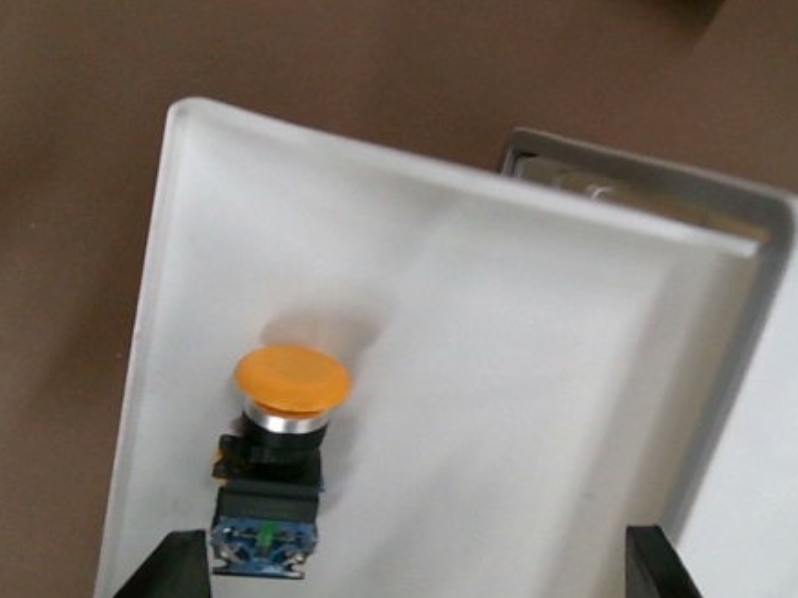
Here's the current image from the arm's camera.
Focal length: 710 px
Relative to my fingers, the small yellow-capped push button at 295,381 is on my left.
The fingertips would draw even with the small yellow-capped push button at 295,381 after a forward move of 0.082 metres.
